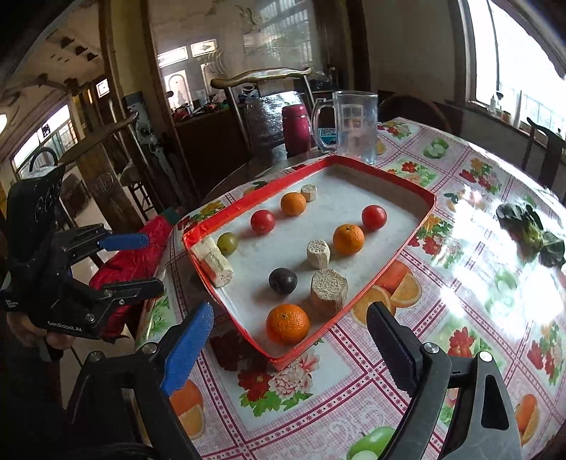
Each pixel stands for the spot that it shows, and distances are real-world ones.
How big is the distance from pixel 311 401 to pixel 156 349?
12.7 cm

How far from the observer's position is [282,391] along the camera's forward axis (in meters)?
0.146

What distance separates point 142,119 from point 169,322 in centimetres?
118.7

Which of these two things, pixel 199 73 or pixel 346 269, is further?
pixel 199 73

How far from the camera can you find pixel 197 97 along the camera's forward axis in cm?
106.6

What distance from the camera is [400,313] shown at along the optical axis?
180 millimetres

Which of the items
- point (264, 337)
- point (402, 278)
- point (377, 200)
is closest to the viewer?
point (264, 337)

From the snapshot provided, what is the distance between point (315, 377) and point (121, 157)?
8.328 feet

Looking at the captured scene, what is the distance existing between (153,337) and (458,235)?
0.403 meters

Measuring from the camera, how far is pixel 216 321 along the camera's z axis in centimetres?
20.1

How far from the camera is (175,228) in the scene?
34.5cm

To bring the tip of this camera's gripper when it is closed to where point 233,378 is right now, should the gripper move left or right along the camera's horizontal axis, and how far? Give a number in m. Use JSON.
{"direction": "left", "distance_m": 0.049}

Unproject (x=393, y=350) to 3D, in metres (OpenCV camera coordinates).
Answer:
(0.045, 0.045, 0.077)

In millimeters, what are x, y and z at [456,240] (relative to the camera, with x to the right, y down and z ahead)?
(226, -4, 230)

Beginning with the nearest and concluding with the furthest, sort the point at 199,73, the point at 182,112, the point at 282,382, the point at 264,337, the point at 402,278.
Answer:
1. the point at 282,382
2. the point at 264,337
3. the point at 402,278
4. the point at 182,112
5. the point at 199,73

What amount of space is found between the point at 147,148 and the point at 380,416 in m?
1.334

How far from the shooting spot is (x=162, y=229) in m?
0.665

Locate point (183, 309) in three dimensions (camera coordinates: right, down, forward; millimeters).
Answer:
(-117, 73, 212)

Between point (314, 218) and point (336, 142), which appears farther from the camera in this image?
point (336, 142)

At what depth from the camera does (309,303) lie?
7.96 inches

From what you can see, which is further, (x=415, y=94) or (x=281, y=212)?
(x=415, y=94)

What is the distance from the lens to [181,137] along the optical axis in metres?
0.986

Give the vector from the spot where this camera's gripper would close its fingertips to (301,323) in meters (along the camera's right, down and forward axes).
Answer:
(0.009, 0.026, 0.032)

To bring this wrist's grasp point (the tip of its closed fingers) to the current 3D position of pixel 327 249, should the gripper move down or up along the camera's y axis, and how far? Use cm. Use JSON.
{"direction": "up", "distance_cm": 3.1}

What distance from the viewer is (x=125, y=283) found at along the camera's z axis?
12.9 cm

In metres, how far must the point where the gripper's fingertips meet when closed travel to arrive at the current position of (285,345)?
0.056

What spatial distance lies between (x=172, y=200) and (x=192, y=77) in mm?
4062
